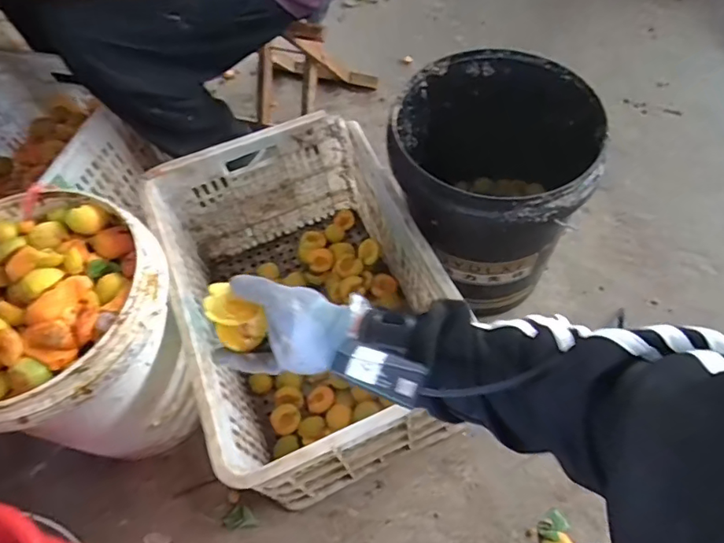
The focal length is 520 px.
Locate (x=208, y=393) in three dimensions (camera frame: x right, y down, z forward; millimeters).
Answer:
(-190, 151, 661)

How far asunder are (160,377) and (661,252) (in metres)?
1.016

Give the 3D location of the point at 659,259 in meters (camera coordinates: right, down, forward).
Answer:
(0.645, -0.027, 1.076)

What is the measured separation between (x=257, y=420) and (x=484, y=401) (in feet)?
1.907

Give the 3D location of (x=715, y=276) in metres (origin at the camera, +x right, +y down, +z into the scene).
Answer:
(0.715, 0.010, 0.994)

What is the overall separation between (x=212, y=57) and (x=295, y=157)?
0.760 feet

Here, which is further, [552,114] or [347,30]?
[347,30]

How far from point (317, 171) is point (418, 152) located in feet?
0.668

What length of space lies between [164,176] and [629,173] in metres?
0.962

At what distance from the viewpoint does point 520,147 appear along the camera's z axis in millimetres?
945

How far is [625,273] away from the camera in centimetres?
101.3

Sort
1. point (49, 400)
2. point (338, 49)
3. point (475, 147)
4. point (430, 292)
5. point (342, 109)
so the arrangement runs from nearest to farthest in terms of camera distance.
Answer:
point (49, 400)
point (430, 292)
point (475, 147)
point (342, 109)
point (338, 49)

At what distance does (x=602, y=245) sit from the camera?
104.8cm

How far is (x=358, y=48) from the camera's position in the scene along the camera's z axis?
151.9cm

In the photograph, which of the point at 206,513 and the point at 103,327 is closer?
the point at 103,327

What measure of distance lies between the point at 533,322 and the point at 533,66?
0.587 m

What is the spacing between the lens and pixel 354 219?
1.080m

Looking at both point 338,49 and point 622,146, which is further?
point 338,49

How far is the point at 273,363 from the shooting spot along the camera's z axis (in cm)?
50.4

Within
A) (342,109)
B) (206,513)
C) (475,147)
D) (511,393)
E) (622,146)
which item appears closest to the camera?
(511,393)

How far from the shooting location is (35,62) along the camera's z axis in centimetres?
110.6

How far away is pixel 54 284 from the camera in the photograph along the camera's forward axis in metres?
0.672

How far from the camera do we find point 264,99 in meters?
1.289
